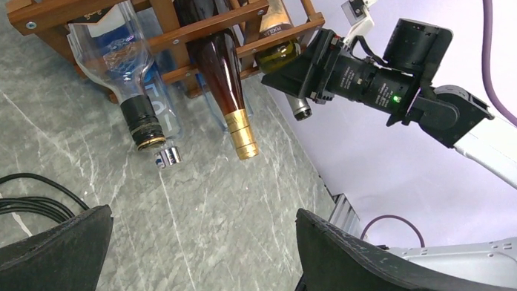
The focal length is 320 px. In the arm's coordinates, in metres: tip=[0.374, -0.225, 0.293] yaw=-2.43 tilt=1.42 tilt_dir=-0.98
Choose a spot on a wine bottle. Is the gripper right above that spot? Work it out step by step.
Wine bottle: pixel (211, 49)
Going straight down, the gripper lands at: (44, 285)
Error right in the image ≈ 0.090 m
Error up in the image ≈ 0.280 m
Image right, in the arm's axes = (cos(yaw), sin(yaw)) = (cos(-2.43), sin(-2.43)) = (-0.757, -0.653)
Image up, in the arm's axes = (-sin(yaw), cos(yaw)) = (0.653, -0.757)
Move = error right × image right + error up × image up = 0.090 × (-0.757, -0.653) + 0.280 × (0.653, -0.757) = (0.115, -0.271) m
New position = tip + move = (0.374, -0.225) + (0.115, -0.271) = (0.489, -0.496) m
Length of the move = √(0.115² + (-0.271)²) = 0.294 m
Lined up (within 0.02 m)? 0.294 ≥ 0.02, so no
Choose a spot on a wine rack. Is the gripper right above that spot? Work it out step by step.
Wine rack: pixel (38, 18)
Going straight down, the gripper lands at: (44, 285)
Error right in the image ≈ -0.089 m
Error up in the image ≈ 0.169 m
Image right, in the arm's axes = (cos(yaw), sin(yaw)) = (cos(-2.43), sin(-2.43)) = (-0.757, -0.653)
Image up, in the arm's axes = (-sin(yaw), cos(yaw)) = (0.653, -0.757)
Move = error right × image right + error up × image up = -0.089 × (-0.757, -0.653) + 0.169 × (0.653, -0.757) = (0.178, -0.070) m
New position = tip + move = (0.374, -0.225) + (0.178, -0.070) = (0.552, -0.295) m
Length of the move = √(0.178² + (-0.070)²) = 0.191 m
Lined up (within 0.02 m)? 0.191 ≥ 0.02, so no
